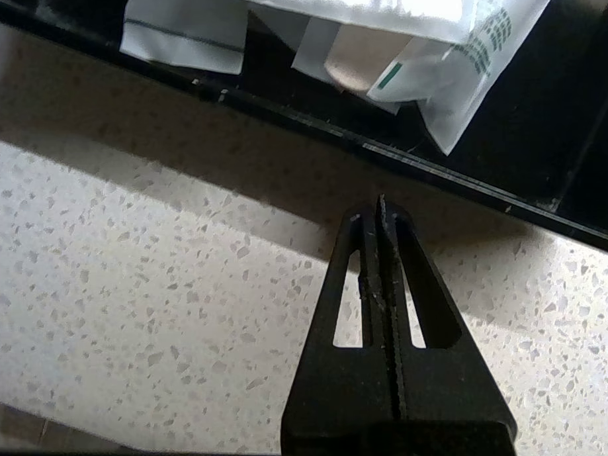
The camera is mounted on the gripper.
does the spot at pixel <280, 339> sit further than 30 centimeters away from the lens no
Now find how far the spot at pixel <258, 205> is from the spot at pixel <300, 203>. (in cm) Best guess: 1.6 centimeters.
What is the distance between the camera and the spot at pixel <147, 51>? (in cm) I'd say 14.8 centimeters.
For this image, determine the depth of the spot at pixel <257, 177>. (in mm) Roughly 167 millimeters from the viewpoint.
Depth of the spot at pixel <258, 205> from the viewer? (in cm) The spot at pixel <258, 205> sits about 16.9 centimeters away.
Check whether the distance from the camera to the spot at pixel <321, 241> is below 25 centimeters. yes
